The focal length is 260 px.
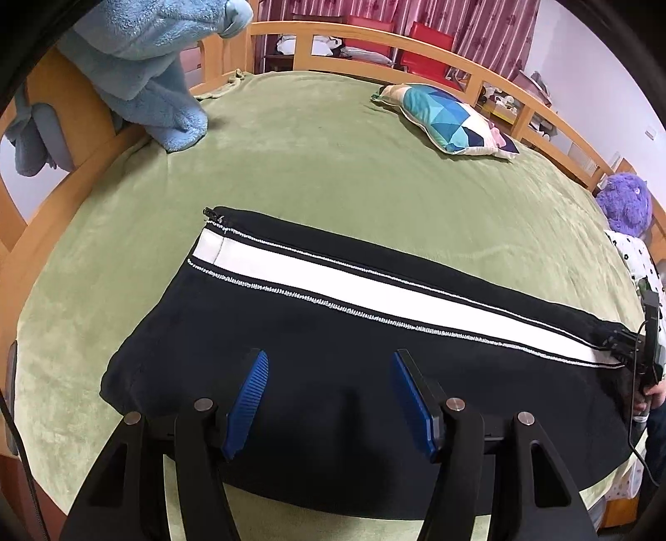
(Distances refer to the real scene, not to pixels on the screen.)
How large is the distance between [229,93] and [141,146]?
379 millimetres

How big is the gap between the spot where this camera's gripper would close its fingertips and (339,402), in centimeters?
4.9

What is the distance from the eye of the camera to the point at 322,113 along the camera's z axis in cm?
48.6

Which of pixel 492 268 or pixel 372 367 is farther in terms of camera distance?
pixel 492 268

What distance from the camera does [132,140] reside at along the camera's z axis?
0.328 metres

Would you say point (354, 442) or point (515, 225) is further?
point (515, 225)

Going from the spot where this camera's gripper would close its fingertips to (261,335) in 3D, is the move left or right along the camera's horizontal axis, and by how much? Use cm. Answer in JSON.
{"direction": "left", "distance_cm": 4.8}

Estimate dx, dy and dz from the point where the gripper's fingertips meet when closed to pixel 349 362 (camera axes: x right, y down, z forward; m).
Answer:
(0.015, 0.017, 0.045)

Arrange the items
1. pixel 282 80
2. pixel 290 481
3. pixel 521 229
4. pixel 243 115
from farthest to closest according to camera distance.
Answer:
1. pixel 282 80
2. pixel 243 115
3. pixel 521 229
4. pixel 290 481

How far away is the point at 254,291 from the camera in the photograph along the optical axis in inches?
7.68

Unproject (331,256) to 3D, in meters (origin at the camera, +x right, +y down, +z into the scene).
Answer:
(0.003, -0.028, 0.217)

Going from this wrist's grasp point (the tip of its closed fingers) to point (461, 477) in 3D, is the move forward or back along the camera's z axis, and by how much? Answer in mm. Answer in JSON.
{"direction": "back", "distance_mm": 86}

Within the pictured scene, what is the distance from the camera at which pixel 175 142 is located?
33.7 cm

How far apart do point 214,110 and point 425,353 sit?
2.176ft

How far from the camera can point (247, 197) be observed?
0.291 metres

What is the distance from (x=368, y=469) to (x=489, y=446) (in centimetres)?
9.9

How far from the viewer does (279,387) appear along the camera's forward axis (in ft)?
0.524

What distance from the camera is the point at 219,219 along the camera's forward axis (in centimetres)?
21.2

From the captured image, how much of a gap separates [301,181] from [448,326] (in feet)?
0.833

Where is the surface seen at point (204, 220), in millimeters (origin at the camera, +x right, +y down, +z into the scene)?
(-142, -79, 262)

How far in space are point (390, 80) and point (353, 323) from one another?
37.06 inches

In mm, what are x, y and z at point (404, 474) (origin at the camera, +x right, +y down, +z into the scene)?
(50, 121, 130)

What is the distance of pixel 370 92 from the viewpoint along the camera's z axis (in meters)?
0.625

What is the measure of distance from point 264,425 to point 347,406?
0.184 feet

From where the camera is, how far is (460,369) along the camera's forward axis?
0.180 meters

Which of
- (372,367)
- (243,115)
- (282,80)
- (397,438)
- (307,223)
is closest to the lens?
(397,438)

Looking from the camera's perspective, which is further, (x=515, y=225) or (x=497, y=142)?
(x=497, y=142)
